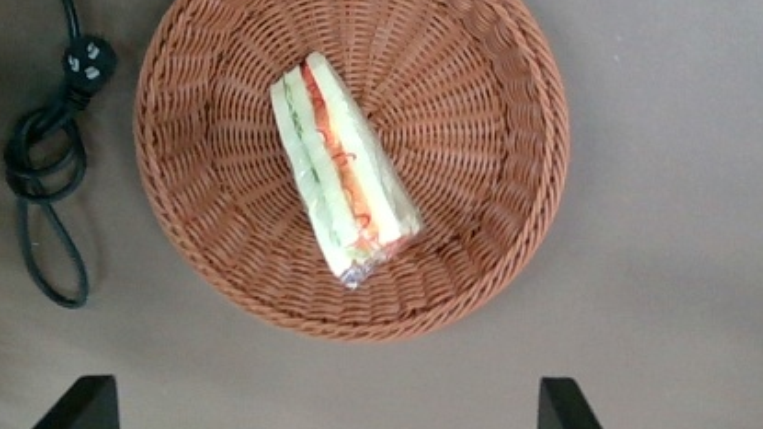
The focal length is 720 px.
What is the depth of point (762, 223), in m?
0.53
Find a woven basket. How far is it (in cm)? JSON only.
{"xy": [442, 56], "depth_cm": 49.4}
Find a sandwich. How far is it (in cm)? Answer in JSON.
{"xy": [364, 216], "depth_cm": 42.4}
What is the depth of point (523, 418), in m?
0.59
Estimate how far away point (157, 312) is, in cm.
58.9
